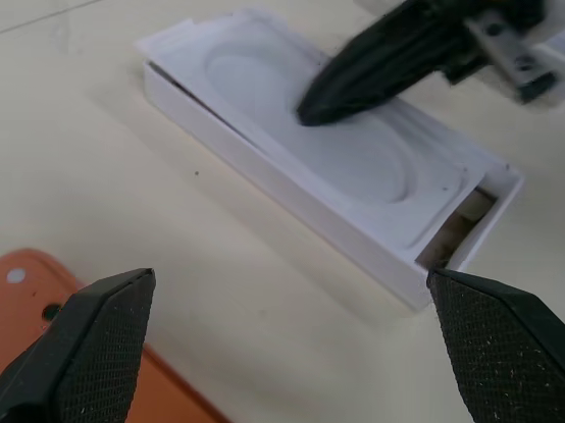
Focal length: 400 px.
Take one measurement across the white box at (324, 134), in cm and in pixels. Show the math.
Actual size: about 19.6 cm
Opposite edges: (178, 25), (476, 248)
Apparent size = sqrt((476 - 178)^2 + (248 - 25)^2) = 372 px
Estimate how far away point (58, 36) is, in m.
0.251
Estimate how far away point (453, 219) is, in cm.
19.8
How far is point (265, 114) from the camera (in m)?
0.204
